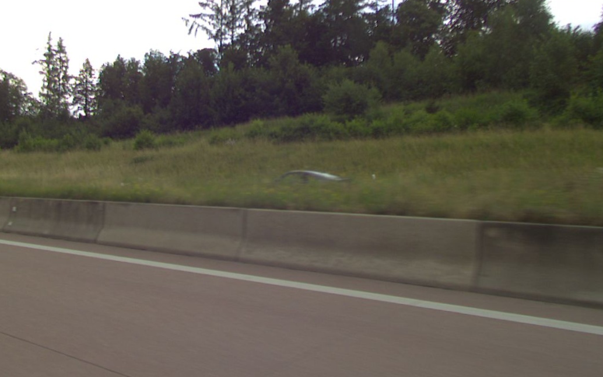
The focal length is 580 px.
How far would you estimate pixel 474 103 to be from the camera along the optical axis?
50959 millimetres

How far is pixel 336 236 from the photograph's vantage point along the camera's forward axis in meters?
8.39

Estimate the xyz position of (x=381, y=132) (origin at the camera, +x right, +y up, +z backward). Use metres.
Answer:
(5.45, 3.85, -42.61)

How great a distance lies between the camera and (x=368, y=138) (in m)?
44.4

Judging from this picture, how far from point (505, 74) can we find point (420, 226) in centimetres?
5035

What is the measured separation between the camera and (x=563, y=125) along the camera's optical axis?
3730 centimetres

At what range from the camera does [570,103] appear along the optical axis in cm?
3831

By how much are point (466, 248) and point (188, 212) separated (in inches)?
179

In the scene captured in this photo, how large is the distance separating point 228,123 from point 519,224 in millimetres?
65978

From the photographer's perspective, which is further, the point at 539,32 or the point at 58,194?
the point at 539,32

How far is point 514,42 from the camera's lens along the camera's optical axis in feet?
179

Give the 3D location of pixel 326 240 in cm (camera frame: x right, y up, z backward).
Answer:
(32, -71, -844)

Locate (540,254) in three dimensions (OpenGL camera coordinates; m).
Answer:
(2.58, -0.70, -7.08)

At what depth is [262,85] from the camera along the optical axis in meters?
69.0

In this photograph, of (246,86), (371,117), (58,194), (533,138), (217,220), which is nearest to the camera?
(217,220)

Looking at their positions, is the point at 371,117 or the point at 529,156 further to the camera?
the point at 371,117

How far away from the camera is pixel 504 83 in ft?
178

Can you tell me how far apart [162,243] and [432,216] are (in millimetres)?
4594

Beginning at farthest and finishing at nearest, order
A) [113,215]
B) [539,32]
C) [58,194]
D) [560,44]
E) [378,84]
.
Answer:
[378,84]
[539,32]
[560,44]
[58,194]
[113,215]

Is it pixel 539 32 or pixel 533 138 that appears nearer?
pixel 533 138

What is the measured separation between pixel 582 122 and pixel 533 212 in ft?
106

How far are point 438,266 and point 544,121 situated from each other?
113 ft

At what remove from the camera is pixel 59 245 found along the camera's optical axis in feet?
35.9
